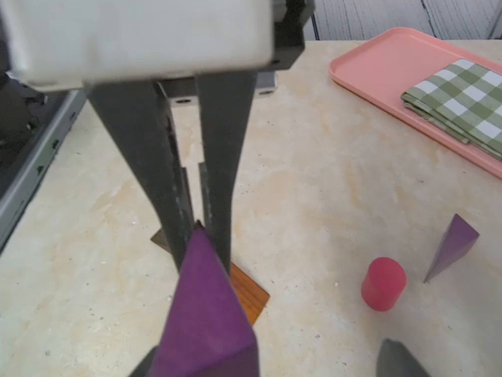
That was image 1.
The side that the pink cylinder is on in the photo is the right.
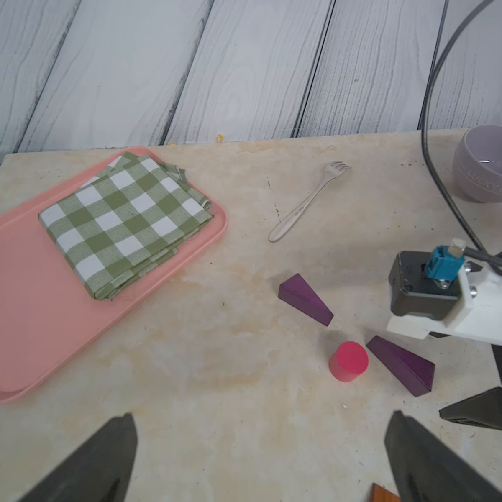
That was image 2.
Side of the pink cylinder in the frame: right.
